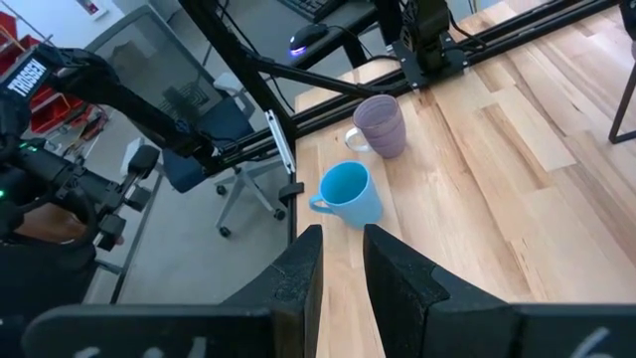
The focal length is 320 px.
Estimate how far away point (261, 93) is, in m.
0.72
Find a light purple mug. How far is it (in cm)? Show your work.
Position in the image: (379, 118)
Edges: (373, 150), (386, 94)
Size in the image = sqrt((386 - 373)^2 + (150 - 94)^2) = 57 px
Physical size: about 10.3 cm
Depth = focal length * physical size / size in the image = 320 * 10.3 / 57 = 57.8 cm
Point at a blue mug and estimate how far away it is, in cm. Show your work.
Position in the image: (348, 204)
Edges: (322, 180), (381, 206)
Size in the image = sqrt((381 - 322)^2 + (206 - 180)^2) = 64 px
Physical size: about 11.0 cm
Depth = focal length * physical size / size in the image = 320 * 11.0 / 64 = 55.0 cm
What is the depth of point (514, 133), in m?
0.54
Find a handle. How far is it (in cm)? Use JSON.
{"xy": [316, 198], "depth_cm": 54.6}
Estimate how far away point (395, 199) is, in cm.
57.8
